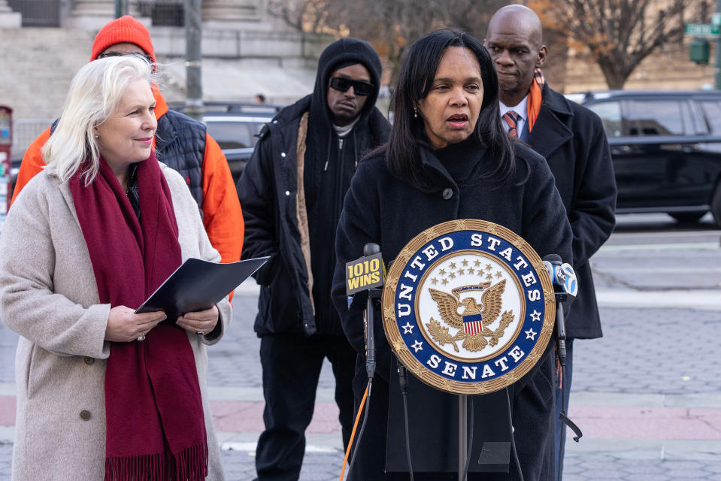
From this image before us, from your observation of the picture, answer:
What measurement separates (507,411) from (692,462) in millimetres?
2810

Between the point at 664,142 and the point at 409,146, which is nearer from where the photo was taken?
the point at 409,146

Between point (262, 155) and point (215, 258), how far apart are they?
3.82 ft

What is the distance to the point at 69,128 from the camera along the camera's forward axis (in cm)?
306

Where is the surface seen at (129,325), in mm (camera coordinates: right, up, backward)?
(-644, -238, -2926)

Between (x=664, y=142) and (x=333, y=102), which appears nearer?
(x=333, y=102)

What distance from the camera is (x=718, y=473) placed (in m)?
4.92

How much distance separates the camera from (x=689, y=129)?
49.2ft

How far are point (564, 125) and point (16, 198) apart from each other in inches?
76.0

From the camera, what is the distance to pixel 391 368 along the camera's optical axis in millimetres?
2709

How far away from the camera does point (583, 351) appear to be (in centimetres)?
789

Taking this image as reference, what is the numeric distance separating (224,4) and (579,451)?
31.7 m

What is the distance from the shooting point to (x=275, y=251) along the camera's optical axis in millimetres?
4473

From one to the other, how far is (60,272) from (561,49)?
35.7m

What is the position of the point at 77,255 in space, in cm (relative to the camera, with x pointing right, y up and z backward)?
(-80, -4, -297)

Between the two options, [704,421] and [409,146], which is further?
[704,421]

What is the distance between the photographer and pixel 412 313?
253 cm

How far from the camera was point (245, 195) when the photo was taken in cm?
453

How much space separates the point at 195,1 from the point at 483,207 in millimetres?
10248

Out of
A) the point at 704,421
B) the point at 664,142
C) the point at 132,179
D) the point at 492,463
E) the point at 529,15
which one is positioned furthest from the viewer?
the point at 664,142

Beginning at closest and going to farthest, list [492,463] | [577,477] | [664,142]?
[492,463] → [577,477] → [664,142]

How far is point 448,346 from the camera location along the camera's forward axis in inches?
99.2

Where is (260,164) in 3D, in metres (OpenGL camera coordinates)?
(-0.43, 0.32, -4.48)
